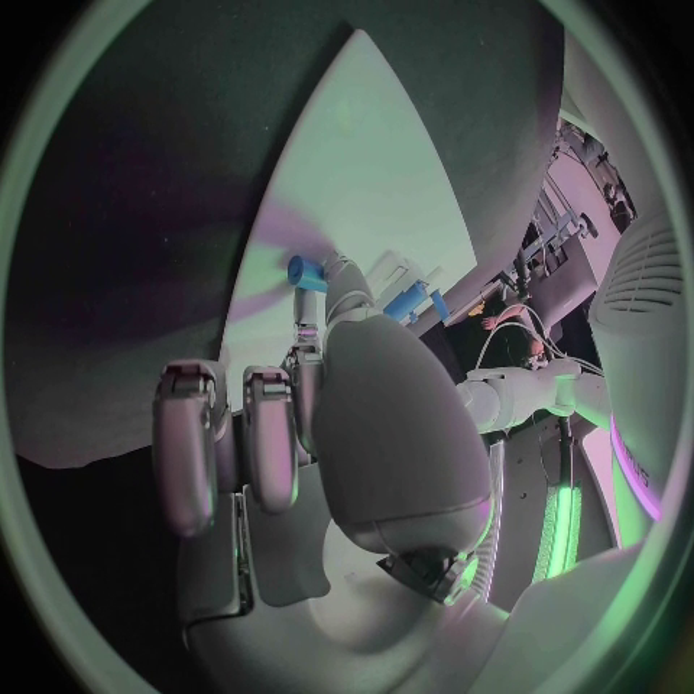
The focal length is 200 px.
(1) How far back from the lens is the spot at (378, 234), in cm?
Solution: 13 cm
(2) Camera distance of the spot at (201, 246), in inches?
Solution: 3 in
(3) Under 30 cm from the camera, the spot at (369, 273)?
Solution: yep
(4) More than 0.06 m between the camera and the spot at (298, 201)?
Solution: yep
